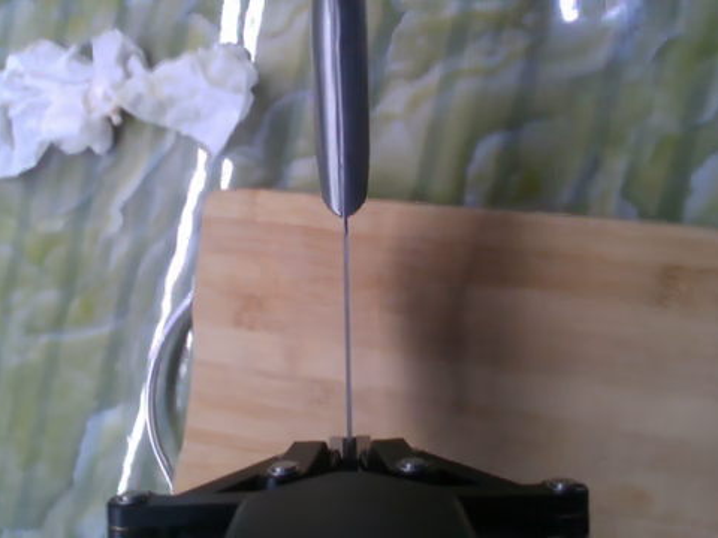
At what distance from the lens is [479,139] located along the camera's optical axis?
354 mm

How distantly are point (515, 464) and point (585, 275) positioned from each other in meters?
0.10

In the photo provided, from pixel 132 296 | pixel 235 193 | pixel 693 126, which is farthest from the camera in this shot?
pixel 132 296

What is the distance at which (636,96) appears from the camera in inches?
13.13

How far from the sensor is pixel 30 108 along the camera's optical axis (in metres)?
0.40

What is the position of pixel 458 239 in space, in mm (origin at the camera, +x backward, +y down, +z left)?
(-342, -15, -51)

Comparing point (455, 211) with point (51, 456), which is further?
point (51, 456)

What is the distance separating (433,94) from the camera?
0.36m

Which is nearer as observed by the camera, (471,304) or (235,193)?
(471,304)

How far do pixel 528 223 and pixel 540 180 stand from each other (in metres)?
0.03

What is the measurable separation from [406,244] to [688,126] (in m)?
0.15

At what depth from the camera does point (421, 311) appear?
34.7cm

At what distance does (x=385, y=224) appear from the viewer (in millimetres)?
352

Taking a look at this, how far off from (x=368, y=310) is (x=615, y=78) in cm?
17.0

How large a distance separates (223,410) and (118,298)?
100 millimetres

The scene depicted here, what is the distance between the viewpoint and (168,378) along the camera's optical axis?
0.40 meters

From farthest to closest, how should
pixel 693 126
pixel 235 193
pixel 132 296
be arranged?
pixel 132 296
pixel 235 193
pixel 693 126

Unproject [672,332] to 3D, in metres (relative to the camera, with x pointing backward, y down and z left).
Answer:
(-0.318, 0.030, -0.147)

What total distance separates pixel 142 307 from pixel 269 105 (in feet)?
0.47

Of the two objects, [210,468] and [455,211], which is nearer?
[455,211]

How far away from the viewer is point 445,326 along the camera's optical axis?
34.4 centimetres

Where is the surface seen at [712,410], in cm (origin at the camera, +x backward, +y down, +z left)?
(-31.3, 6.5, -16.3)

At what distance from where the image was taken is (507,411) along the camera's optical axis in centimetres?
33.7
